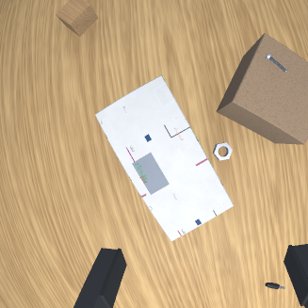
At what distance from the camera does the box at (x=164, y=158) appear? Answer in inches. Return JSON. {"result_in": 7.2}
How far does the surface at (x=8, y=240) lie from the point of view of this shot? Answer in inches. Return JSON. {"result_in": 9.1}
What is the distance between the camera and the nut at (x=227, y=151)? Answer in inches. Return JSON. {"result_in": 7.7}
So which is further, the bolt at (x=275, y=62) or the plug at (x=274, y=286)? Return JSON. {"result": "plug"}
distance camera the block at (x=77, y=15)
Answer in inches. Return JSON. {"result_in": 6.9}
